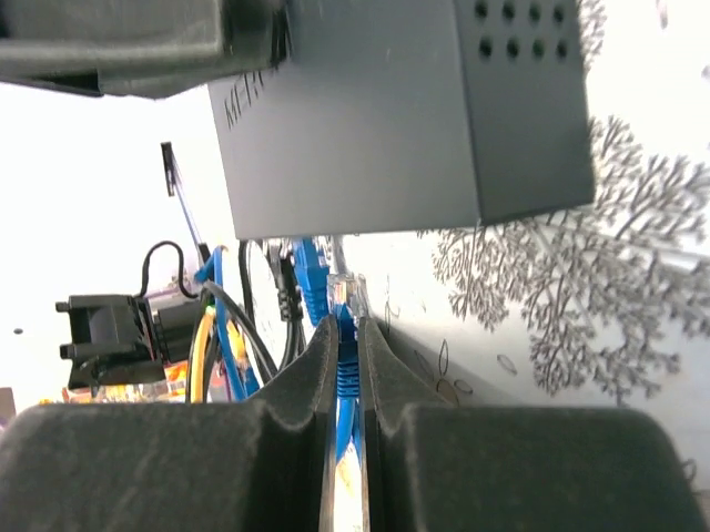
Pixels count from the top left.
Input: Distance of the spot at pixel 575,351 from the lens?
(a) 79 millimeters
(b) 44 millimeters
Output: (a)
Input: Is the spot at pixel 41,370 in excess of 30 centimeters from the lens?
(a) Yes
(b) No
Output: (a)
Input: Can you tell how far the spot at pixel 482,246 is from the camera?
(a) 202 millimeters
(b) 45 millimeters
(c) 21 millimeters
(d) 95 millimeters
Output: (d)
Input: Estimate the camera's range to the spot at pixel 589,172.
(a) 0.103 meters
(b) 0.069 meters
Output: (b)
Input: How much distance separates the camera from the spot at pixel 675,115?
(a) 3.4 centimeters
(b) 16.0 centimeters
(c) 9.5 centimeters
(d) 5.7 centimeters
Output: (d)
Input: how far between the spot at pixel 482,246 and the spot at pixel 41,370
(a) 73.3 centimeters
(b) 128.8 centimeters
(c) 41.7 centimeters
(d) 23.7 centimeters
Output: (c)
